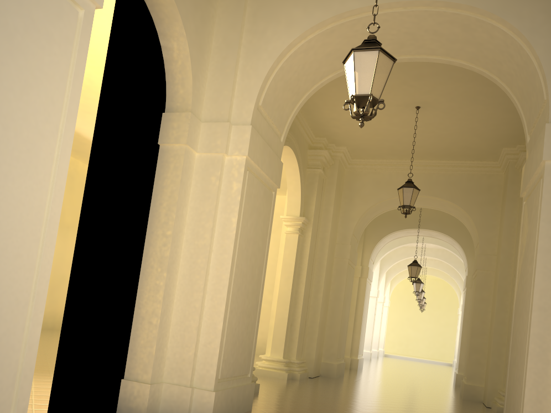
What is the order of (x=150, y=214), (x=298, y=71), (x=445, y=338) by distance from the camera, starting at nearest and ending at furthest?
(x=150, y=214)
(x=298, y=71)
(x=445, y=338)

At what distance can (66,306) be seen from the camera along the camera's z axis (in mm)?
5154

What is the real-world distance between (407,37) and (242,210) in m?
3.41

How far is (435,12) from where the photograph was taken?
6.69 m

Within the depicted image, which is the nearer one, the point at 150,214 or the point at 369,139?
the point at 150,214

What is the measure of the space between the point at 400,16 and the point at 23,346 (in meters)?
6.06

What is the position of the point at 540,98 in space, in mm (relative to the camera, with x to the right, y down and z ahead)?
(3174, -1269, 6090)

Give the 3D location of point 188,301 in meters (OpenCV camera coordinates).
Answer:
(-1.16, 1.25, 6.32)

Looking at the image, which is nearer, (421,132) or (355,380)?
(421,132)

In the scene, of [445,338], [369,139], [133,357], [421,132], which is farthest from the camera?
[445,338]

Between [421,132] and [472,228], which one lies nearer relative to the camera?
[421,132]

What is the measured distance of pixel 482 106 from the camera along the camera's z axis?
35.9 feet

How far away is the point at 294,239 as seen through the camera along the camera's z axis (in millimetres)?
12952

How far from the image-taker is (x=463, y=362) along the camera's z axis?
16.8 m

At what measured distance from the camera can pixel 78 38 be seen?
372 cm

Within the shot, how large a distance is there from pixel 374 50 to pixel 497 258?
10.2m

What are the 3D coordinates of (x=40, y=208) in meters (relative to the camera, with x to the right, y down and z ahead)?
(-1.60, 0.01, 3.34)

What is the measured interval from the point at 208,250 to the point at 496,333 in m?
8.79

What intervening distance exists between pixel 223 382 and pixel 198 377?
0.39 metres

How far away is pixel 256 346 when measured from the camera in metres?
19.2

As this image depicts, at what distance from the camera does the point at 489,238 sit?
13.5 metres

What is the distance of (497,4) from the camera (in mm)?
6207

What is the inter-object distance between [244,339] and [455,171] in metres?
9.66
